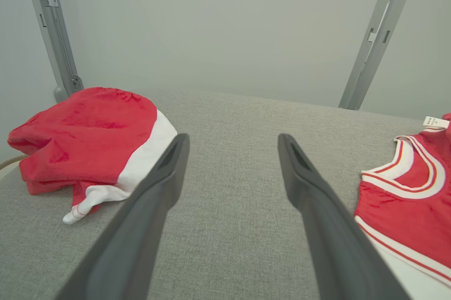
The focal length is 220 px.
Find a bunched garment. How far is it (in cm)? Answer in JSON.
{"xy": [91, 141], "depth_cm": 24.7}
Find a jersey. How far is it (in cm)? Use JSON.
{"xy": [424, 199], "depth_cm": 23.9}
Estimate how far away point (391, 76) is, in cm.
68.7
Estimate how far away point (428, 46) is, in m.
0.62
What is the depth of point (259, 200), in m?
0.23
